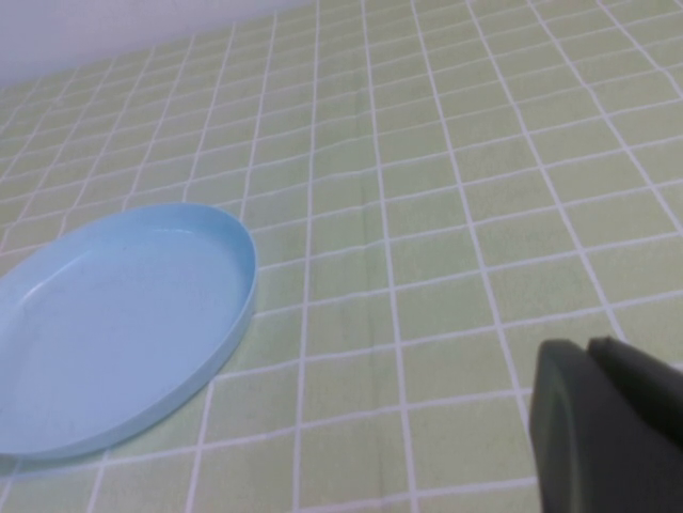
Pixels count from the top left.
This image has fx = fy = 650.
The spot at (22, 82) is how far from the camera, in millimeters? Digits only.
804
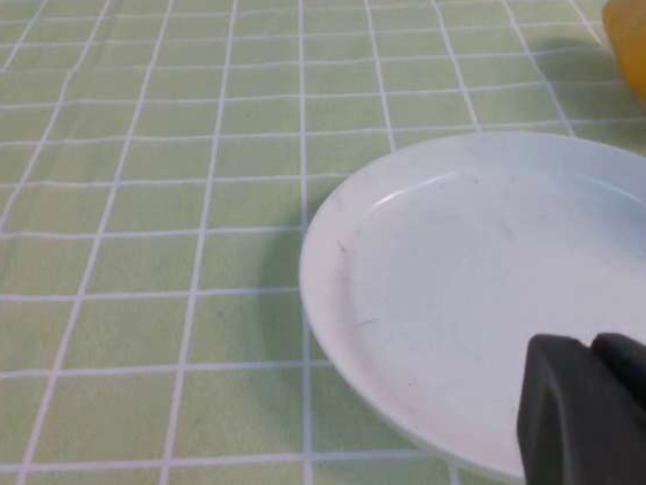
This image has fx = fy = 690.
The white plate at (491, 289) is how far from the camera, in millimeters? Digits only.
291
